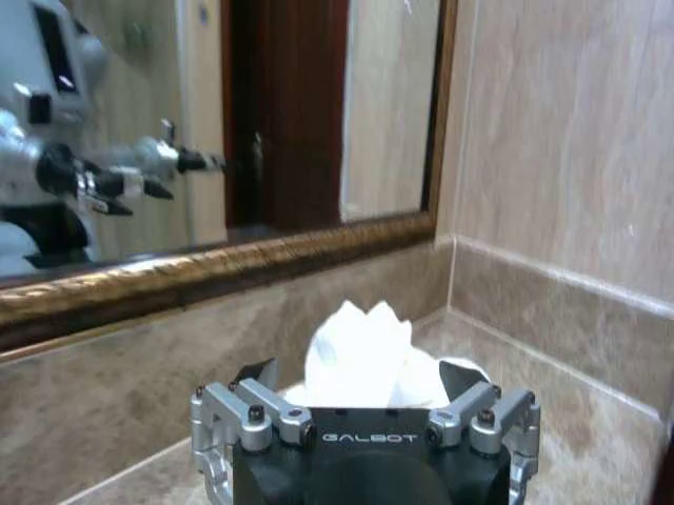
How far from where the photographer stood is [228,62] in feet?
4.279

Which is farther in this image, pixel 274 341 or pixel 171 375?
pixel 274 341

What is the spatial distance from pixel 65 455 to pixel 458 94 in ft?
2.308

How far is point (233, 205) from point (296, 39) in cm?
55.6

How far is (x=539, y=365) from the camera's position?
579 millimetres

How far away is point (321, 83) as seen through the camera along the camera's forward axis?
102.8 centimetres

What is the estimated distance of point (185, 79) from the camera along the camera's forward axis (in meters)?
1.557

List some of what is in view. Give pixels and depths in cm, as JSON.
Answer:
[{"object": "towel", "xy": [363, 351], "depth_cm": 35.9}]

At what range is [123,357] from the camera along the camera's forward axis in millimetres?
337

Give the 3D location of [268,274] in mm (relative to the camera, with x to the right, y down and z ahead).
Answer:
(-92, 17, 428)

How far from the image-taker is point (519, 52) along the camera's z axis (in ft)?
1.953

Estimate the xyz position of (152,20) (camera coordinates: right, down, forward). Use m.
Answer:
(-1.147, -1.069, 2.052)

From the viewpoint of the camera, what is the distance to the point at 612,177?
0.516 meters

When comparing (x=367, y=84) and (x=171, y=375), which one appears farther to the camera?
(x=367, y=84)

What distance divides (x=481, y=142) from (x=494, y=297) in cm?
22.4

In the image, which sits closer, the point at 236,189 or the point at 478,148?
the point at 478,148

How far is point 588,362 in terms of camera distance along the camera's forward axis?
0.547 m

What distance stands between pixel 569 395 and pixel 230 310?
0.504 metres
